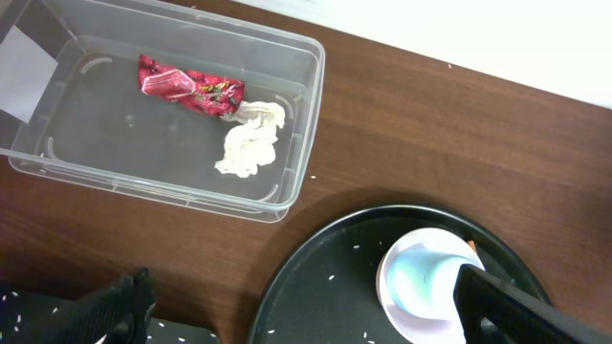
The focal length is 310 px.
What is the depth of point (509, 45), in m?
0.418
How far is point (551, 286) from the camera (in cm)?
39.1
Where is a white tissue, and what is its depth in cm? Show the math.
Location: (260, 115)
Opposite edges: (245, 176), (254, 102)
Size in the image = sqrt((254 - 245)^2 + (176 - 102)^2) = 75 px
Actual size ≈ 9.1 cm
Depth = focal length * actual size / size in the image = 310 * 9.1 / 75 = 37.6 cm
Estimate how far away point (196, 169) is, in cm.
37.5
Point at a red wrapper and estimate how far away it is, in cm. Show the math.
Location: (208, 94)
Opposite edges: (139, 74), (240, 101)
Size in the image = sqrt((240 - 139)^2 + (101 - 74)^2) = 105 px
Actual size ≈ 13.2 cm
Depth = focal length * actual size / size in the image = 310 * 13.2 / 105 = 39.0 cm
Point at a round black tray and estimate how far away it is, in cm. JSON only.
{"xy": [319, 307], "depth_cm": 34.7}
